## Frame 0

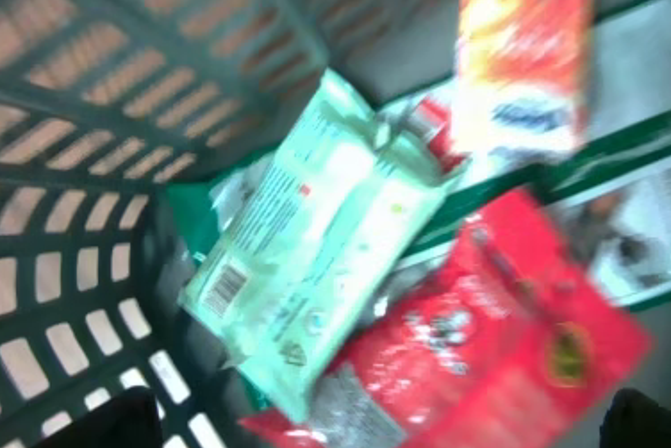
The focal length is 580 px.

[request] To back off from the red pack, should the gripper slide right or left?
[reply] left
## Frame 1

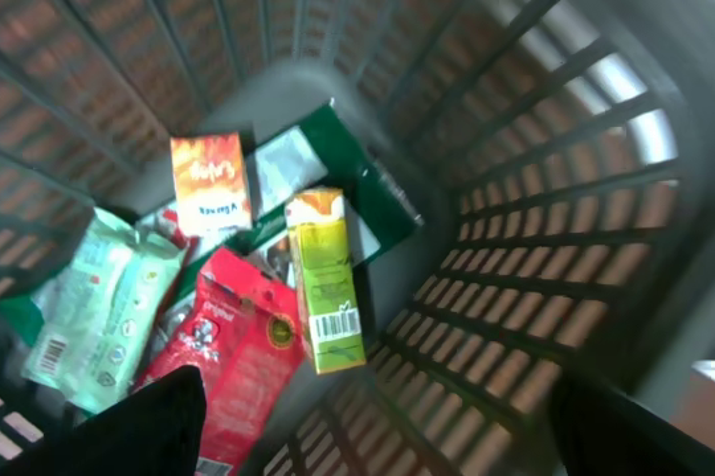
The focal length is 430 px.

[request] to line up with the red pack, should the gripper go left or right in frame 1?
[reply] left
